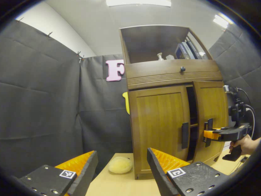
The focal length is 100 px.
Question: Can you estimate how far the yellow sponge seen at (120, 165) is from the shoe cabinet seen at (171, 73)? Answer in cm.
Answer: Just about 78.4cm.

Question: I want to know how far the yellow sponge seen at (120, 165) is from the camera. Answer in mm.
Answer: Depth: 587mm.

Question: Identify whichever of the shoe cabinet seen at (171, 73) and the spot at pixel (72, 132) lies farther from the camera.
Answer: The spot at pixel (72, 132).

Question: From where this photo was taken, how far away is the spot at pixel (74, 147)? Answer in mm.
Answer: It's 877mm away.

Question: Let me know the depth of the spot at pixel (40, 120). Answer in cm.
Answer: Looks like 60.8cm.

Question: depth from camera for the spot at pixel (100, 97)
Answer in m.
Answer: 1.203m from the camera.

